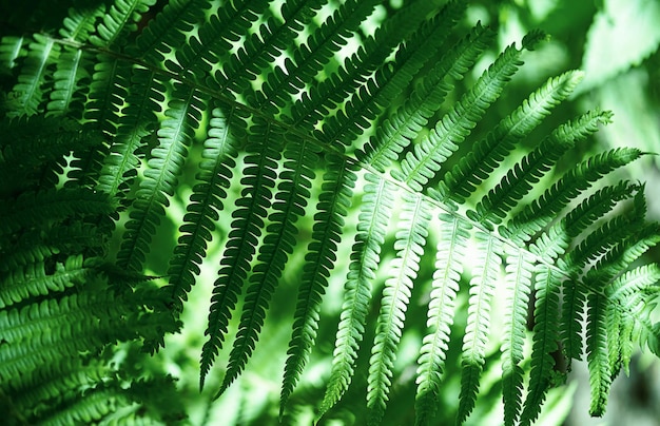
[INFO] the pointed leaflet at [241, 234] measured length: 11.5 centimetres
